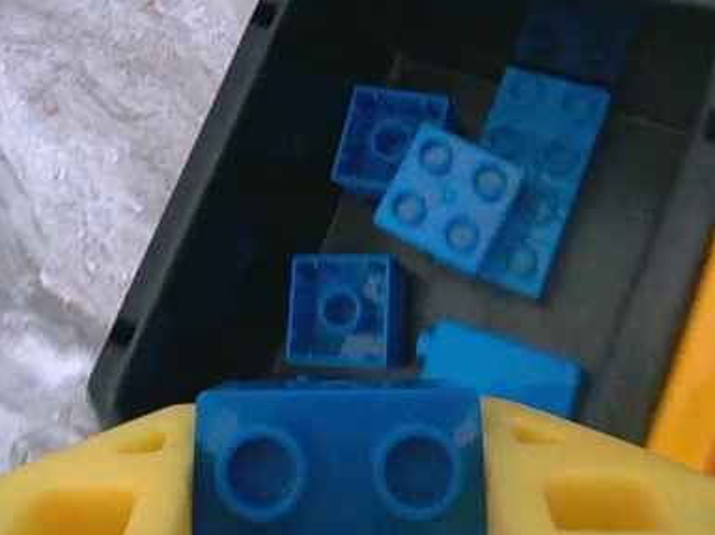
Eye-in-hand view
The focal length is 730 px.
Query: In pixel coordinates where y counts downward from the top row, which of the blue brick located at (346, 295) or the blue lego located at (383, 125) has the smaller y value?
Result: The blue lego.
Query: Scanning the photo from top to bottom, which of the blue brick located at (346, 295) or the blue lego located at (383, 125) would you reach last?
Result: The blue brick.
